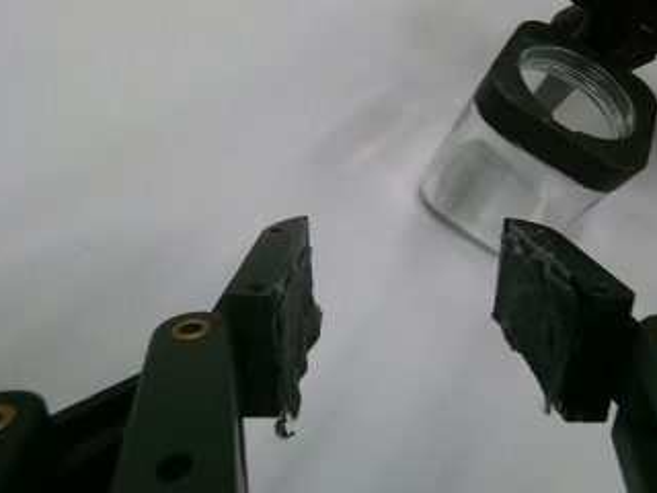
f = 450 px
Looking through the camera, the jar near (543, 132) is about 16.7 centimetres away.
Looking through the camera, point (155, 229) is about 20.1 centimetres away.
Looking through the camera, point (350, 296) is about 20.3 centimetres away.
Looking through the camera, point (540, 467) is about 18.0 centimetres away.
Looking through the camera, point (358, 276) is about 20.9 centimetres away.
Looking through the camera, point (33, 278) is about 18.0 centimetres away.
